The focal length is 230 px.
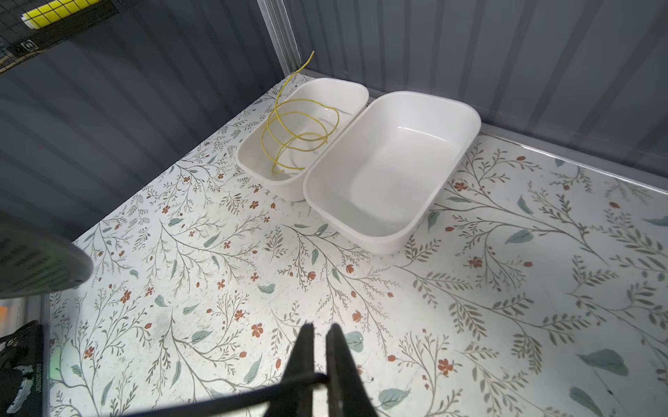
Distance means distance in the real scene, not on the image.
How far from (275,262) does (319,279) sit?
0.245 ft

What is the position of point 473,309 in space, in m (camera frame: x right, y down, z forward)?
(0.164, 0.108, 0.252)

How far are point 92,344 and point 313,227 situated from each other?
37.5cm

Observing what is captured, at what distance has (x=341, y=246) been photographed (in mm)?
334

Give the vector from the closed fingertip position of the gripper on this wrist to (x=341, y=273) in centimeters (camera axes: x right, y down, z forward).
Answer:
(2.7, 3.8, 21.8)

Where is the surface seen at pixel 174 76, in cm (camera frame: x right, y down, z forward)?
(-34.0, -27.5, 54.1)

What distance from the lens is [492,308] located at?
248 millimetres

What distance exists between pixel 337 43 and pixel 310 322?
21.86 inches

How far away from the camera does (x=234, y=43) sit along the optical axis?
591mm

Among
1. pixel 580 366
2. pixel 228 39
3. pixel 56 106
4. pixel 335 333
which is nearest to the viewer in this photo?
pixel 335 333

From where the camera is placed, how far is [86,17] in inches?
12.66

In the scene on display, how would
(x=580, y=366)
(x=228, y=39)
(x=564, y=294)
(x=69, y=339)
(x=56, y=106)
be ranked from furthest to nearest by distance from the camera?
(x=228, y=39) > (x=56, y=106) > (x=69, y=339) > (x=564, y=294) > (x=580, y=366)

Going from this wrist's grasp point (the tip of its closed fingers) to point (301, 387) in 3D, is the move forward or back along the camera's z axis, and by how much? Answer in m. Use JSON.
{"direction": "back", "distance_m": 0.032}

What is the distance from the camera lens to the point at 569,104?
12.36 inches

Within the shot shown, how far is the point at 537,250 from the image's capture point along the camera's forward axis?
266 millimetres

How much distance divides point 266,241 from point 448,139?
323 millimetres

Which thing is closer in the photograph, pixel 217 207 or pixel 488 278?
pixel 488 278

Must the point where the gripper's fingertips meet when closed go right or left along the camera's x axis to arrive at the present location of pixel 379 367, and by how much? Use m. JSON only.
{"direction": "right", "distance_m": 0.062}

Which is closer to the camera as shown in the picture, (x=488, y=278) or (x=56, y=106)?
(x=488, y=278)

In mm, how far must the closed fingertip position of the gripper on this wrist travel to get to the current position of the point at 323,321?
210

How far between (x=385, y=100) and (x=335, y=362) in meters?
0.389

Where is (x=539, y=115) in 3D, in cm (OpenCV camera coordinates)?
(32.3, -12.2, 34.7)

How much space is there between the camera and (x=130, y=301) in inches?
14.91

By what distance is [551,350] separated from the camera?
21.9 centimetres

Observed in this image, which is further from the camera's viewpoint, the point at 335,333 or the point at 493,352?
the point at 493,352

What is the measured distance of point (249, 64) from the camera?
0.639 metres

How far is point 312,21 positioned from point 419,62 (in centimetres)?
28.9
